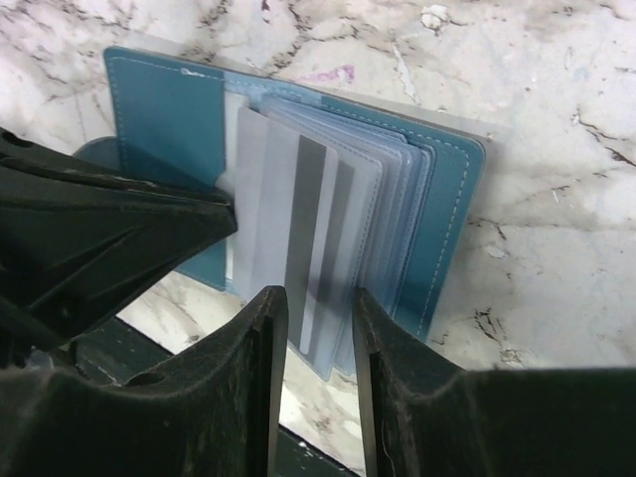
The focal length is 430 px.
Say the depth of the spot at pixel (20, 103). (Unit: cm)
27 centimeters.
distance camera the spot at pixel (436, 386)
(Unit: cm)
7 centimeters.
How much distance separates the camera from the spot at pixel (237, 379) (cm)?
8 centimeters.
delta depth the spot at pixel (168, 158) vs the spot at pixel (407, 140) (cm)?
6 centimeters.
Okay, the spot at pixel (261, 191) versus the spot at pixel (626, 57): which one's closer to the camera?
The spot at pixel (626, 57).
